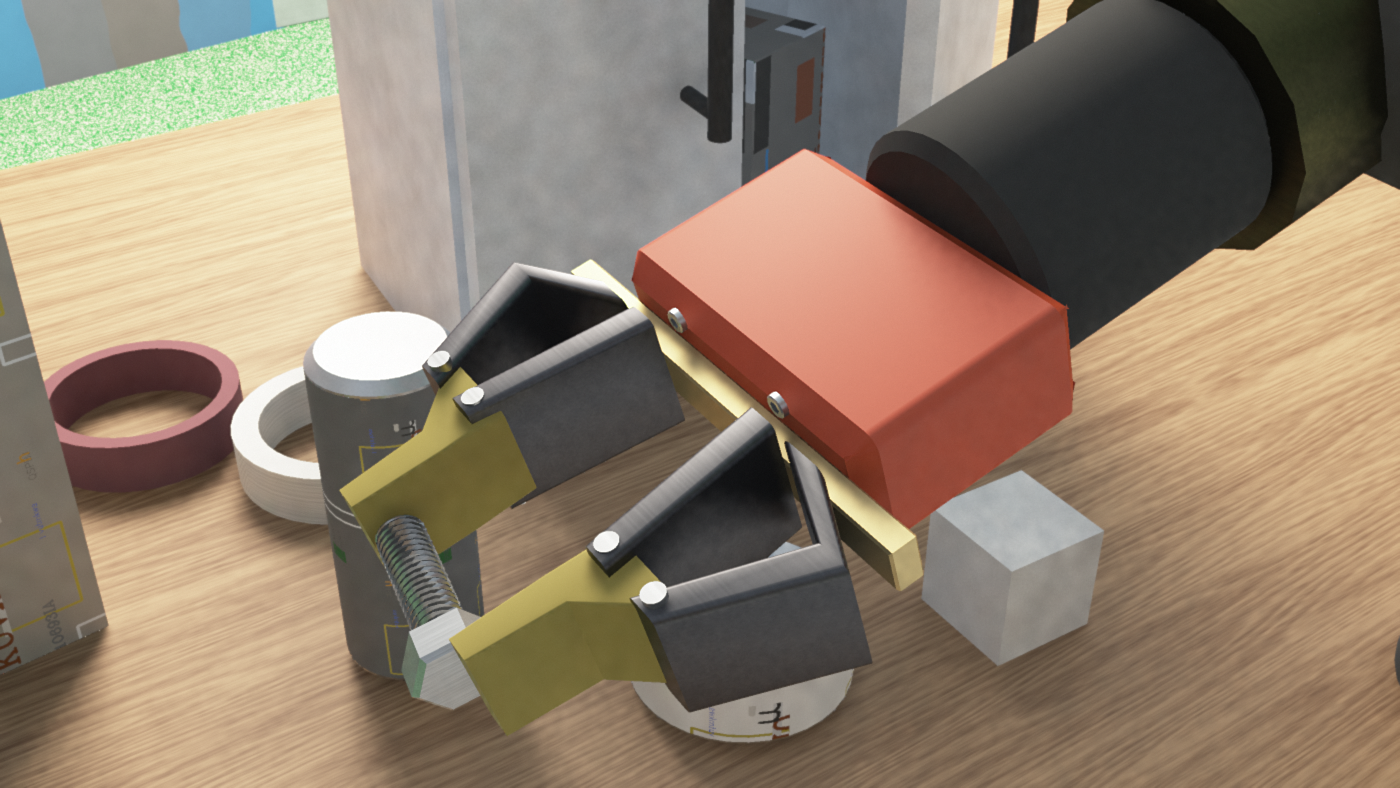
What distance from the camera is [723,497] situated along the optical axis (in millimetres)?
269

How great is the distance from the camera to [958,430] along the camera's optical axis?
274mm

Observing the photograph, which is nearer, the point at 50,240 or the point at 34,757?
the point at 34,757

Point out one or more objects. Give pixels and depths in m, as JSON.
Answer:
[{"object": "block", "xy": [1011, 566], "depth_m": 0.566}]

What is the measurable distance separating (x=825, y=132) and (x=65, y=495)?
0.500m

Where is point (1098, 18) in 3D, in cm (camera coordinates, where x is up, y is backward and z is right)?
(7.6, -31.3, 8.1)

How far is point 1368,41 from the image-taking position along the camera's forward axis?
305 mm

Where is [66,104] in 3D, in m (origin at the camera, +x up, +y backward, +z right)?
(0.523, -2.786, -1.145)

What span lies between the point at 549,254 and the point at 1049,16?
2.174ft

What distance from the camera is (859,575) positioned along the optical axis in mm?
634

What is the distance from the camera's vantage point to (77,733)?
556mm

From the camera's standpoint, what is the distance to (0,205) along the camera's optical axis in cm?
92.1

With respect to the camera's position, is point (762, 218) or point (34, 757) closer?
point (762, 218)

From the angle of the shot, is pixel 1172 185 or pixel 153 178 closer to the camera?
pixel 1172 185

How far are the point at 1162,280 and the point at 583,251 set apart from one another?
1.390ft

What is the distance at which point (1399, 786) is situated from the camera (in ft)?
1.765

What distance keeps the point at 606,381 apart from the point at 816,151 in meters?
0.547

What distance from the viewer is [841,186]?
0.315 metres
